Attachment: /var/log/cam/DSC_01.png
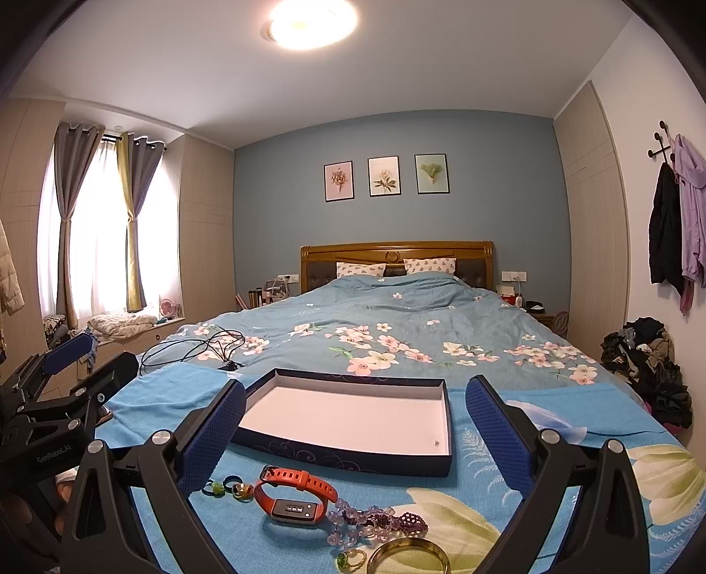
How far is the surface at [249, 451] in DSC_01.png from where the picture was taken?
The z-distance from the camera to the surface at [249, 451] in DSC_01.png is 0.28 m.
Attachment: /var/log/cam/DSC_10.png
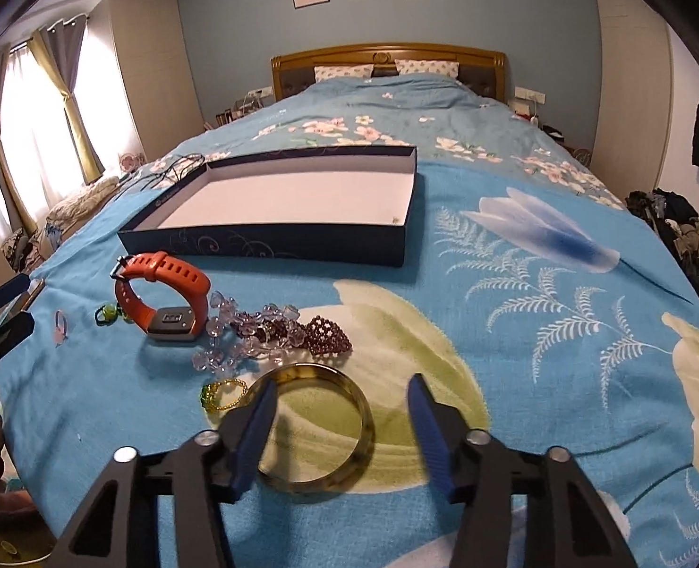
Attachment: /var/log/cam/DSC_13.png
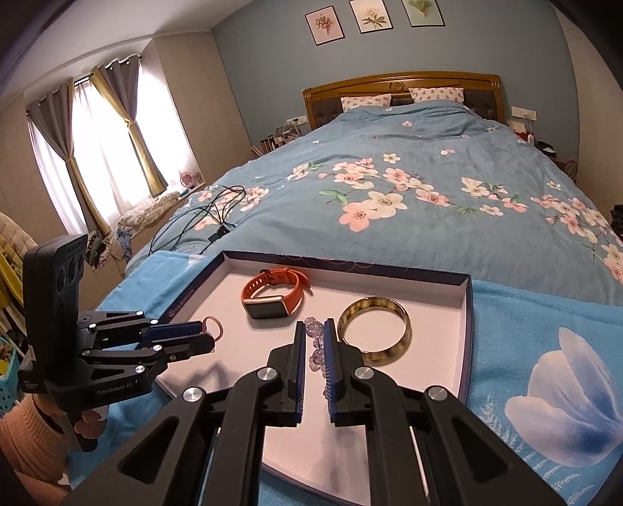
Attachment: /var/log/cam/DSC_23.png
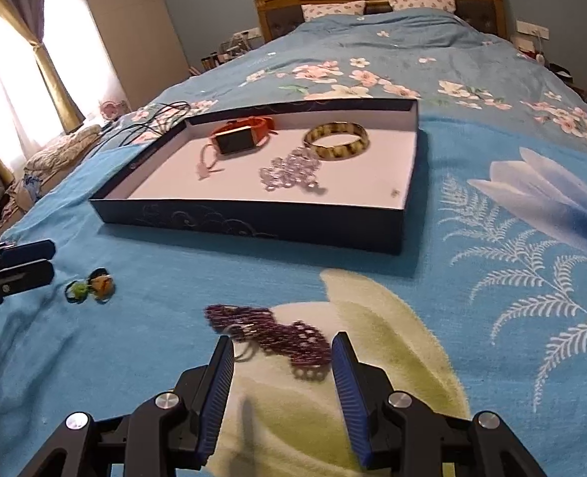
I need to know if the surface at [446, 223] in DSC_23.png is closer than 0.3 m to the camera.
yes
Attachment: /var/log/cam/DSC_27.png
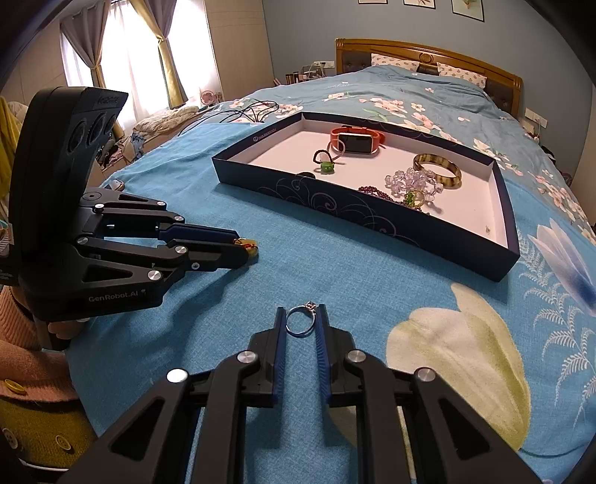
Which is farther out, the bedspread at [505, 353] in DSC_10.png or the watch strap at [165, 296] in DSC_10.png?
From the camera's viewpoint, the farther of the bedspread at [505, 353] in DSC_10.png and the watch strap at [165, 296] in DSC_10.png is the watch strap.
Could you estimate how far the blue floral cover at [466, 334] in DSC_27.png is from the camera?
The distance between the lens and the blue floral cover at [466, 334] in DSC_27.png is 0.11 m.
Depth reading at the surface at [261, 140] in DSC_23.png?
Judging by eye, the surface at [261, 140] in DSC_23.png is 0.32 m from the camera.
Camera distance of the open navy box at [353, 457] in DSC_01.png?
The camera depth at the open navy box at [353, 457] in DSC_01.png is 0.25 m.
